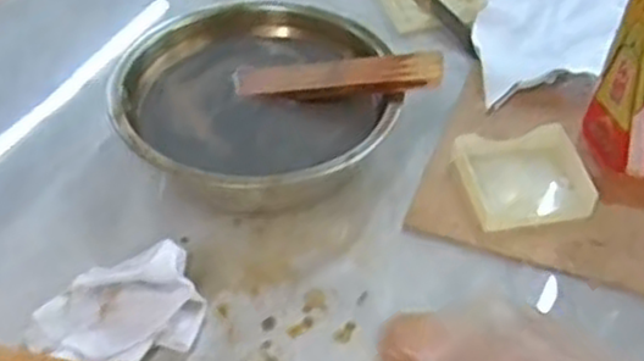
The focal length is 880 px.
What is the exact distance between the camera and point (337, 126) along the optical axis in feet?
1.84

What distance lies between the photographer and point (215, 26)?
1.866 ft

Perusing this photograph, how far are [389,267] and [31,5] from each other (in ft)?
1.28

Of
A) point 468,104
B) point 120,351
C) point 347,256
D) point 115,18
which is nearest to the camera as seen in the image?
point 120,351

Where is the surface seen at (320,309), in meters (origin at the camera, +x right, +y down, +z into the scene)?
(-0.001, 0.074, 0.502)

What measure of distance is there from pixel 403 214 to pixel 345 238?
0.04 meters

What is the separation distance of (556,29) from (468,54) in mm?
71

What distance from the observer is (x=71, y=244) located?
1.774ft

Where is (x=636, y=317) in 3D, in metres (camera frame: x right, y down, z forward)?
(0.183, 0.080, 0.497)

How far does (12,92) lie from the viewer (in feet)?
2.10

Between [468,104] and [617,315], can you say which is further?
[468,104]

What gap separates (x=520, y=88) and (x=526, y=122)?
3.4 cm

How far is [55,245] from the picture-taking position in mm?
542

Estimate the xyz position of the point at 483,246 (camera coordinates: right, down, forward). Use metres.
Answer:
(0.099, 0.041, 0.530)

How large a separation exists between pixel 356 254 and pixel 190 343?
112mm

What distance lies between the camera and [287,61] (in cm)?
58.6

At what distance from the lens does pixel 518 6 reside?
2.266 feet

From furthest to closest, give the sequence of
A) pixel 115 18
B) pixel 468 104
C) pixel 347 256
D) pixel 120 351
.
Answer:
pixel 115 18, pixel 468 104, pixel 347 256, pixel 120 351

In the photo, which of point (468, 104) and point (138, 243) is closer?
point (138, 243)

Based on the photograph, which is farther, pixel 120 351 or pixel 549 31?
pixel 549 31

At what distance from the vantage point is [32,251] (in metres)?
0.54

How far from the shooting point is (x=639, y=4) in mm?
504

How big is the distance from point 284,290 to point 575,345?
23.6 cm
